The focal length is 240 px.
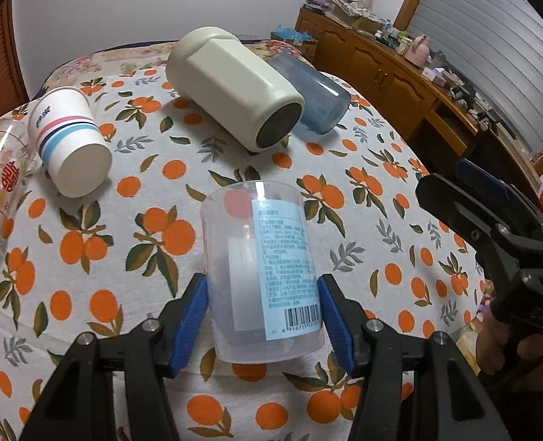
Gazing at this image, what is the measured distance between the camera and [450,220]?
0.083 metres

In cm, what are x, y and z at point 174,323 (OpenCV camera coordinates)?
(-3.6, 3.9, 7.8)

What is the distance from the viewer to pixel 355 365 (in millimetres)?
63

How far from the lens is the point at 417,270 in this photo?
0.654 ft

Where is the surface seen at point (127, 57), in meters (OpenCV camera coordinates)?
(-0.671, -0.769, 0.763)

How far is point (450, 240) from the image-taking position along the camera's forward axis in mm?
239

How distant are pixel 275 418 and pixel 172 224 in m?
0.151

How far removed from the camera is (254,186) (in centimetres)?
10.9

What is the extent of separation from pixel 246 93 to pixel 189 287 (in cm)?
14.9

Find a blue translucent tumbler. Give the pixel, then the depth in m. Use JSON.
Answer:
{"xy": [313, 93], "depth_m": 0.225}

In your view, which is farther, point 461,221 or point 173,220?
point 173,220

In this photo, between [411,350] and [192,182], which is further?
[192,182]

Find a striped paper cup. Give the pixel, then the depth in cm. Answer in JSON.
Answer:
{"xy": [70, 140], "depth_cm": 11.2}

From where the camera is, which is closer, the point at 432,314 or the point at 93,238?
the point at 93,238

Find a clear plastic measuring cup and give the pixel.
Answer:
(263,270)

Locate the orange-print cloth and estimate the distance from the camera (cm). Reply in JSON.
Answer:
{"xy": [143, 178], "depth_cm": 17.3}

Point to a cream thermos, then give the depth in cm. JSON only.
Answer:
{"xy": [228, 86], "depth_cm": 17.0}

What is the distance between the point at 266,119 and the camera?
0.173m

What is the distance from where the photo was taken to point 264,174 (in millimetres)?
208

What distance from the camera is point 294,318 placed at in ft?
0.298

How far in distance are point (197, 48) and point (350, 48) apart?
1.653m

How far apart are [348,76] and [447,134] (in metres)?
0.829
